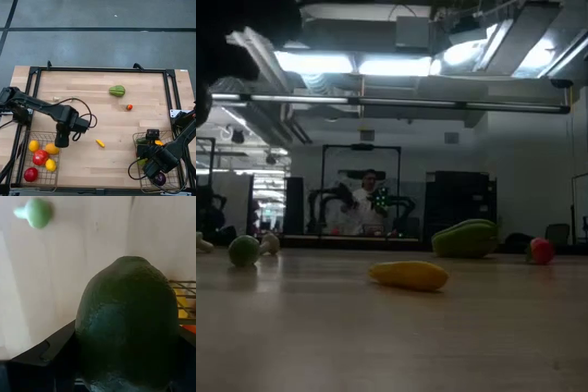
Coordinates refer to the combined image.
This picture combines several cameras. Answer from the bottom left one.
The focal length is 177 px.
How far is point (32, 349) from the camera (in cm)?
6.7
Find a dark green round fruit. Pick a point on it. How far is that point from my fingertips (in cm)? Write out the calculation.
Where the fingertips would meet: pixel (116, 326), depth ~ 11.0 cm
Dark green round fruit: pixel (128, 321), depth ~ 7.2 cm
Ahead = object depth - fingertip depth = 7.2 - 11.0 = -3.8 cm
Right of the fingertips ~ 0.2 cm
Down from the fingertips ~ -0.9 cm
Total distance = sqrt(ahead**2 + right**2 + down**2) = sqrt((-3.8)**2 + 0.2**2 + (-0.9)**2) = 3.9 cm
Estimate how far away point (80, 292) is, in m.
0.239
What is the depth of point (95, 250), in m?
0.209
